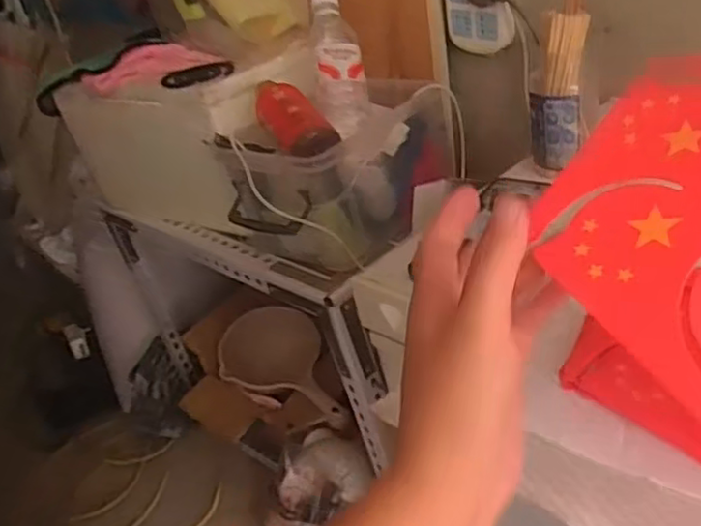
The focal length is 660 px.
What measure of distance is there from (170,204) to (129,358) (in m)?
0.52

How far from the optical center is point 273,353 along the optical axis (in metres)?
1.22

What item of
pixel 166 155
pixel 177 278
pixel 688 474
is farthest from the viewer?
pixel 177 278

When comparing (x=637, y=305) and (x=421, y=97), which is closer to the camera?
(x=637, y=305)

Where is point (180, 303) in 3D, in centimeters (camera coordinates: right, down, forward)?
(-33.0, 8.5, 143.8)

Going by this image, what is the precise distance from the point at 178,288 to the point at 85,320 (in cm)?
31.4

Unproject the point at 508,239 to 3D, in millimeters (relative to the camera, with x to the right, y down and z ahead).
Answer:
(61, -9, 252)

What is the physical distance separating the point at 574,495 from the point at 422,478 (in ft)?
0.37

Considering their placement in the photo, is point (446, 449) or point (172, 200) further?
point (172, 200)

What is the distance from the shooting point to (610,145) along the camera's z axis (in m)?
0.30

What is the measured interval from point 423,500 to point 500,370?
57 mm

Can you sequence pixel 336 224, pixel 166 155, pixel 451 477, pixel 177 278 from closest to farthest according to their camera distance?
pixel 451 477
pixel 336 224
pixel 166 155
pixel 177 278

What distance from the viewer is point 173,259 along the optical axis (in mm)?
1395

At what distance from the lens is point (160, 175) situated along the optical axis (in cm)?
102.2

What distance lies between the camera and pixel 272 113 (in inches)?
31.16

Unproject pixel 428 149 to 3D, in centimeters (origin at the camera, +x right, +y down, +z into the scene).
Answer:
(10.6, -14.8, 88.1)

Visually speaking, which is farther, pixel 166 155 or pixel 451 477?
pixel 166 155

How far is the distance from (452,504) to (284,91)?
2.109 ft

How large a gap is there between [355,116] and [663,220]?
61.0 centimetres

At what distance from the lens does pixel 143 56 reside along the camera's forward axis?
96.0 cm

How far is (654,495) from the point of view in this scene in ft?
1.00

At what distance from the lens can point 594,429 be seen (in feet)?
1.14

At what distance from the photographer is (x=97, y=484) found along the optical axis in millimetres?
1317
